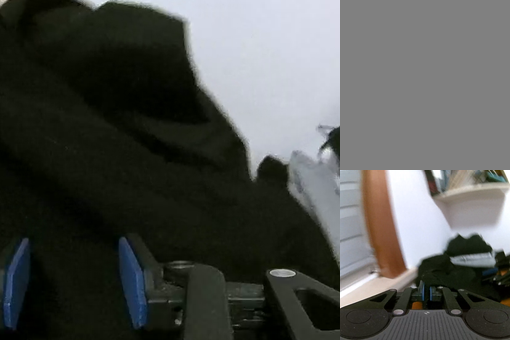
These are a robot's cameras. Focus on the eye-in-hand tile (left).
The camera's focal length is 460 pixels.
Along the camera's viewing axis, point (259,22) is 417 mm out.
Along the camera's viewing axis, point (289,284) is 88 mm out.
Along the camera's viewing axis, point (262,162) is 476 mm out.
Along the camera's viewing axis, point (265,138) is 470 mm out.
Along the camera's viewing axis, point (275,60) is 437 mm out.
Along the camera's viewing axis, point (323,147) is 477 mm out.
